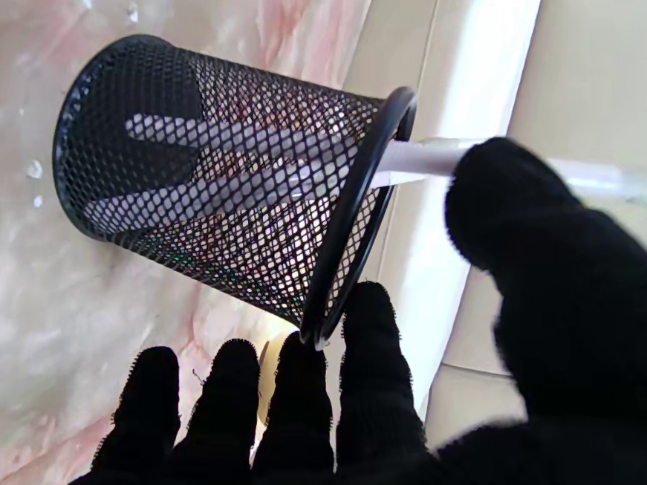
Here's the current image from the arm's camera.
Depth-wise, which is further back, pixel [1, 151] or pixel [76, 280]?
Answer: Pixel [76, 280].
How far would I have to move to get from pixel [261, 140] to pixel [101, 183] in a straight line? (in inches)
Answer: Approximately 2 inches.
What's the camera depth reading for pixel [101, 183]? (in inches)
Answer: Approximately 5 inches.
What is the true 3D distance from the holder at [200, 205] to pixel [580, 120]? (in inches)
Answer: Approximately 14 inches.
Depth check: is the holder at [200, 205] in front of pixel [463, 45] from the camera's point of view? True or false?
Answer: True.
